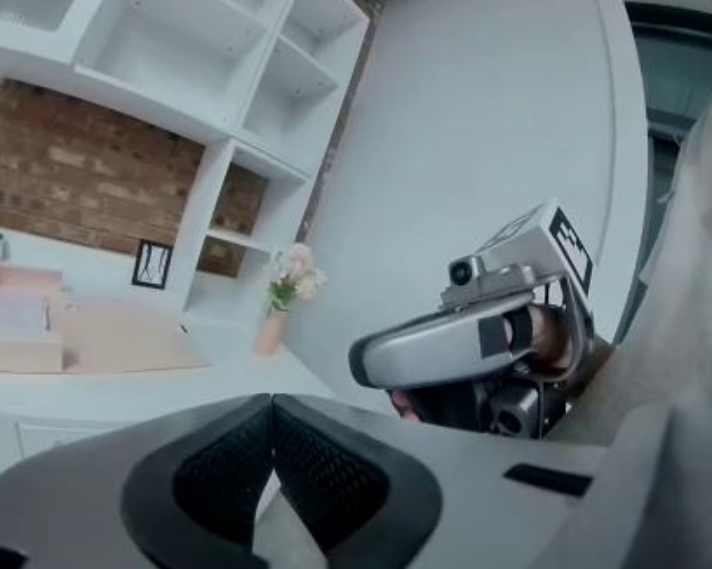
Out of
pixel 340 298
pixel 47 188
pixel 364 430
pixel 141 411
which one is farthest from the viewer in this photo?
pixel 340 298

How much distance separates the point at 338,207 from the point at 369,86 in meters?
0.639

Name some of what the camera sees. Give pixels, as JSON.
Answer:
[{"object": "box file", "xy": [0, 334]}]

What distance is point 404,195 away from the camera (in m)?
0.988

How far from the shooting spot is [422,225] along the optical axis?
3.095ft

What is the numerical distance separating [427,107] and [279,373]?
1099 millimetres

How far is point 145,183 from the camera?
62.6cm

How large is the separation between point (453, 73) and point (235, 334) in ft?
4.111

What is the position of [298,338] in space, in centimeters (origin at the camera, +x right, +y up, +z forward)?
(-25.5, -25.1, 117.7)

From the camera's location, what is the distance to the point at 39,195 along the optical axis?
1.228 feet

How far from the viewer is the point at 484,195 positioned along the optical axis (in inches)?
33.02

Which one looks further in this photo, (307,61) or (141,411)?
(307,61)

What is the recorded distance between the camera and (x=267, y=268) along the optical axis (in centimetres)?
55.4

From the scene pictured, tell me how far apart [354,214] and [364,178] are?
0.165 m

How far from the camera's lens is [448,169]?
908mm

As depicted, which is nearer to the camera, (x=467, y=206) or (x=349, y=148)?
(x=467, y=206)

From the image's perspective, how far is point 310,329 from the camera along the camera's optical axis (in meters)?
1.148

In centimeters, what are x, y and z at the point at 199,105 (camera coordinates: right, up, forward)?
(-45.5, 57.3, 61.1)
